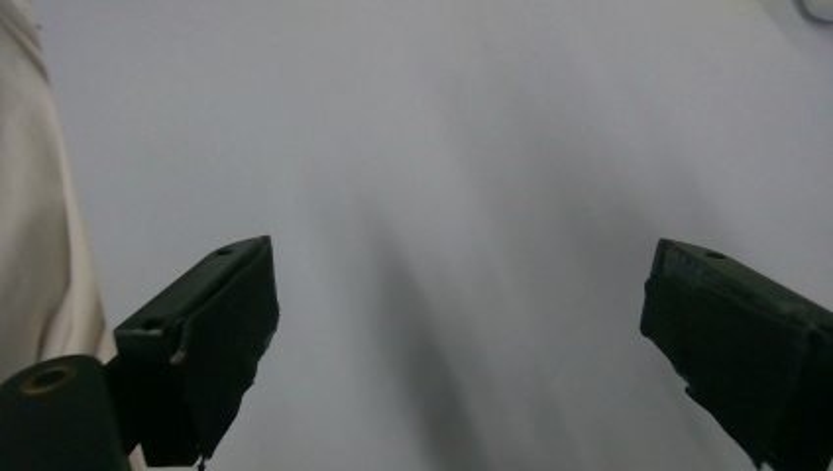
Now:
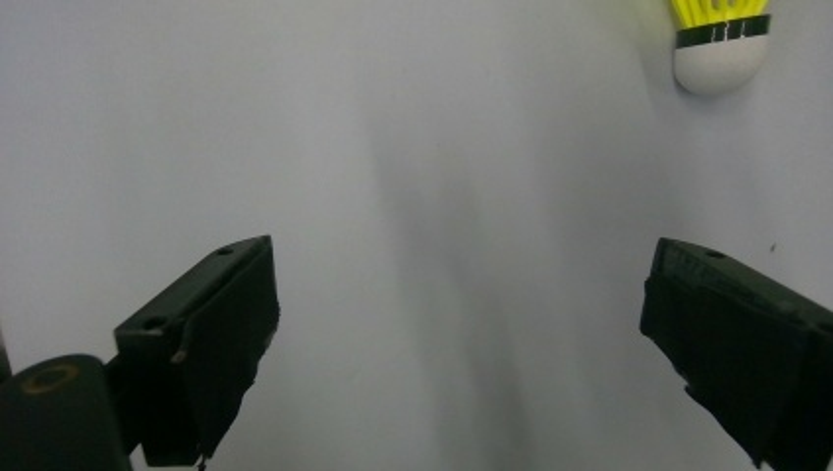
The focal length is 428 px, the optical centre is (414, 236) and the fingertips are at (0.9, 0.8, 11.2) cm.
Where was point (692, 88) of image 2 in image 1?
[828, 18]
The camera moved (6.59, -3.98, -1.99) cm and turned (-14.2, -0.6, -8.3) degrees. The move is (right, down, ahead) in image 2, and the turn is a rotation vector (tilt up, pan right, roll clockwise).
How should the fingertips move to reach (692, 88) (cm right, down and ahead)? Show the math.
Match in image 1: (828, 18)
Lens distortion: small
Corrected for the turn = (828, 18) rotated by (14.2, 0.6, 8.3) degrees = (945, -62)
Parallax in x = 945 - 692 = 253 px
Pixels from centre = 945 - 414 = 531 px
Depth = (focal length * move right - pixels from centre * move ahead) / parallax = (428 * 6.59 - 531 * (-1.99)) / 253 = (2820.52 - (-1056.69)) / 253 = 3877.21 / 253 = 15.3 cm
Right of the camera ≈ 10.1 cm
Down from the camera ≈ -5.4 cm
Offset = (right, down, depth) - fingertips = (10.1, -5.4, 15.3) - (0.9, 0.8, 11.2) = (9.2, -6.2, 4.1) cm
Between the fingers? no
